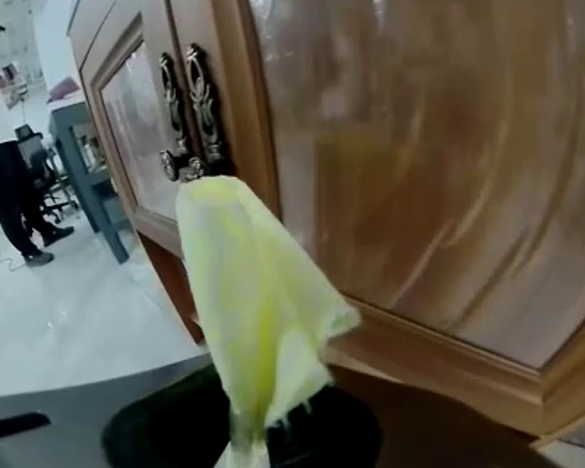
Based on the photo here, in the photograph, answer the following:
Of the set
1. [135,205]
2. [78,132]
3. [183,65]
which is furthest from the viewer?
[78,132]

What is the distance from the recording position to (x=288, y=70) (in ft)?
0.289

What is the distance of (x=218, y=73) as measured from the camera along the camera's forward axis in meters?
0.098

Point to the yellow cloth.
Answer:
(255, 290)

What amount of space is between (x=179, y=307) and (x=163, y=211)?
1.089ft

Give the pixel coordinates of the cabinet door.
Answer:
[471, 114]

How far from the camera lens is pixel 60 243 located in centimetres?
109.2

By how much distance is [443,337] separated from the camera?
105 mm

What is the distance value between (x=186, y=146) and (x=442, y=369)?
0.215 m

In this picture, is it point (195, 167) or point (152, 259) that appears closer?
point (195, 167)

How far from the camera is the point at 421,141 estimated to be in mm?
77

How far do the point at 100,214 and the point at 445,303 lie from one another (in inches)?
44.70

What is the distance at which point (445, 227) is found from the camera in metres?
0.086

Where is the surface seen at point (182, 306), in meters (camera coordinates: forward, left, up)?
(0.475, 0.264, -0.177)

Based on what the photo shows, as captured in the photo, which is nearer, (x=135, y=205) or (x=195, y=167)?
(x=195, y=167)

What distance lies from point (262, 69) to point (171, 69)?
0.221 ft

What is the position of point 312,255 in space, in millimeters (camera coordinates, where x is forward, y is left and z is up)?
(135, -12, -13)

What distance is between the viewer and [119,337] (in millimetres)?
548

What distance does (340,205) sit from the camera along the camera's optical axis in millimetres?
110
